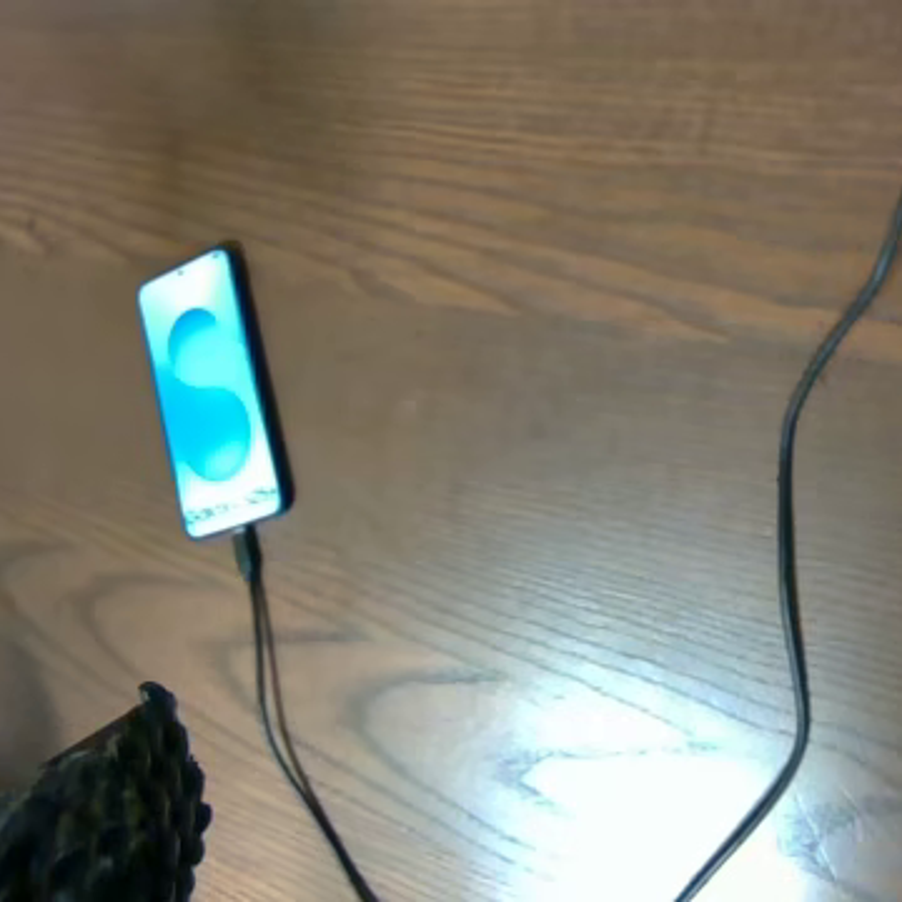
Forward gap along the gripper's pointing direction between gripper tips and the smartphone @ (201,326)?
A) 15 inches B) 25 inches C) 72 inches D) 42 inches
A) 15 inches
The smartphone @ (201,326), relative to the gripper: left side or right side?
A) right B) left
B) left
